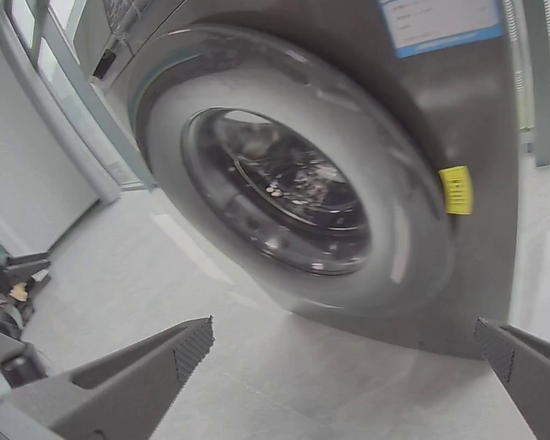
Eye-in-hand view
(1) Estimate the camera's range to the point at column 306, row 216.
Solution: 53.6 centimetres
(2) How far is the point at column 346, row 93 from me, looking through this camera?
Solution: 19.8 centimetres
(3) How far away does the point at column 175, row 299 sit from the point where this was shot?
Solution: 120.9 centimetres
